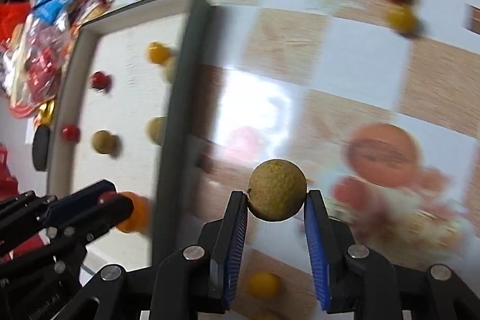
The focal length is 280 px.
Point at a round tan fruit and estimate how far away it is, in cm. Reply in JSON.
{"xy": [276, 191], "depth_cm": 11.4}
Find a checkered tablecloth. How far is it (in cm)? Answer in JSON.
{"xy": [362, 75], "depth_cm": 19.1}
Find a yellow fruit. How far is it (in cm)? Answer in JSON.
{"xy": [263, 285], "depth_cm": 17.5}
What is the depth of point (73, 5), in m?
0.58
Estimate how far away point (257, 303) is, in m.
0.19
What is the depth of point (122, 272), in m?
0.06
